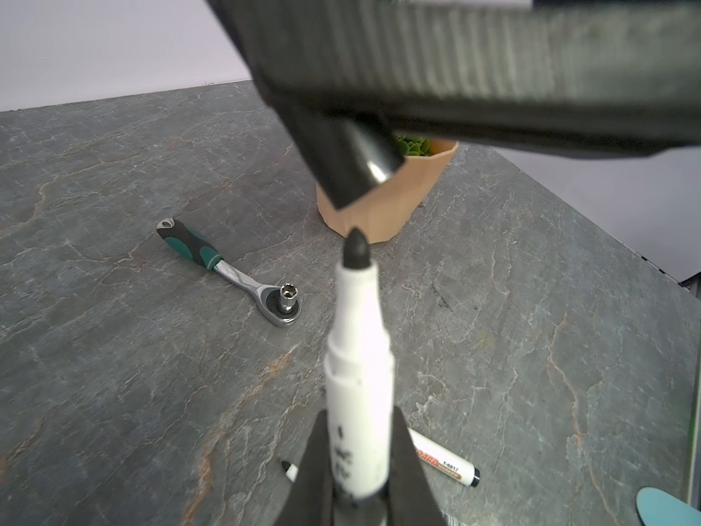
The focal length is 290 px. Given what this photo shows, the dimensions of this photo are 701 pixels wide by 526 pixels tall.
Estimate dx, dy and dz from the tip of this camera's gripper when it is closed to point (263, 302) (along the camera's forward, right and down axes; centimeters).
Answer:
(15.7, -7.4, -1.8)

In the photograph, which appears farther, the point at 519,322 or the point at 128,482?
the point at 519,322

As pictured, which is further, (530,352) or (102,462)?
(530,352)

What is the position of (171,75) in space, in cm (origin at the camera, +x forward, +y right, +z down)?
(43.1, -26.3, -25.8)

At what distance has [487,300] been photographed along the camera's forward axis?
0.33 metres

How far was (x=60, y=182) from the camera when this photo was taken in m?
0.29

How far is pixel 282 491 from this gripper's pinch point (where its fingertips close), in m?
0.14

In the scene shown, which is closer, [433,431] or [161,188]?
[433,431]

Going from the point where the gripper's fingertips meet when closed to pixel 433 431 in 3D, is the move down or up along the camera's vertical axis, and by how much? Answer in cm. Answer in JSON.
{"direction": "down", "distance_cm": 7.7}

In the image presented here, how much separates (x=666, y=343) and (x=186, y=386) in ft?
1.71

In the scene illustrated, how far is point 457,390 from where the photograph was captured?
0.867 feet

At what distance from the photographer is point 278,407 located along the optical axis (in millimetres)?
224

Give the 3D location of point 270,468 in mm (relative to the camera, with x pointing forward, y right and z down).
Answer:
(202, -54, 130)

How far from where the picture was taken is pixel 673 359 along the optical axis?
346mm

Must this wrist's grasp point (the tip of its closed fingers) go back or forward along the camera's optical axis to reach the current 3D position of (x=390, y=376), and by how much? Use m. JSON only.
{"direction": "back", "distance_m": 0.034}

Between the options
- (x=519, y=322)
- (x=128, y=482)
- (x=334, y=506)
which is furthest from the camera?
(x=519, y=322)

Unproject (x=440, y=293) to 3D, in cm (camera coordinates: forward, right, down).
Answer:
(32.4, 9.8, 3.1)

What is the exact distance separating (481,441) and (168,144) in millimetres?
444

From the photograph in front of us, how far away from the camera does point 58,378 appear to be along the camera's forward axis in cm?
20.4

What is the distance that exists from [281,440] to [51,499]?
0.423 feet

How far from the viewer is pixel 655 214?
0.47 meters

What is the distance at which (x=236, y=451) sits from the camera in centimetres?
20.3

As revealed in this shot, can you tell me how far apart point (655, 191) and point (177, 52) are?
2.460 ft

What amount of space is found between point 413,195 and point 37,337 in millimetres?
314

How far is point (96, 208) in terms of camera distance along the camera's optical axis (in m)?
0.29

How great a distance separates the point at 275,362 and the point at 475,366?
184 millimetres

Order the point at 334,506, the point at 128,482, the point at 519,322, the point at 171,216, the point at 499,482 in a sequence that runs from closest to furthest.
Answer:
the point at 334,506 < the point at 128,482 < the point at 499,482 < the point at 171,216 < the point at 519,322
